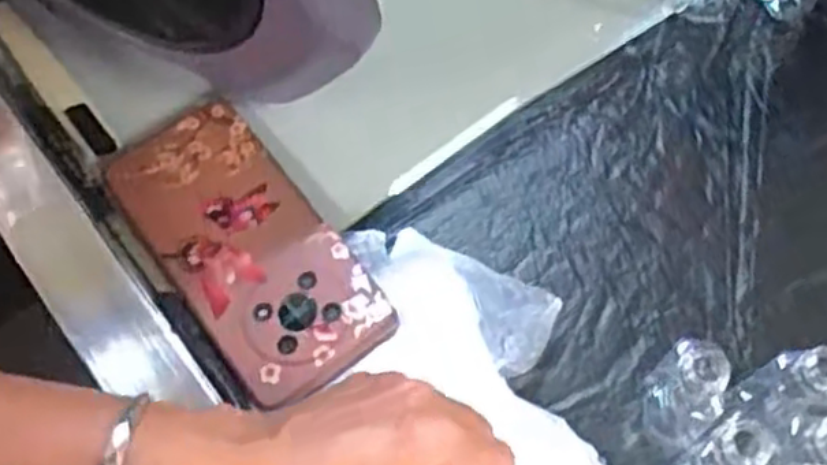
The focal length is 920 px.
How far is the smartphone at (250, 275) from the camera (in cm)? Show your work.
Edge pixels: (160, 127), (338, 380)
Actual span across the view ≈ 15.4 cm
Span in pixels = √((338 − 160)² + (380 − 127)²) = 309 px
Depth = focal length × actual span / span in pixels = 920 × 15.4 / 309 = 45.9 cm
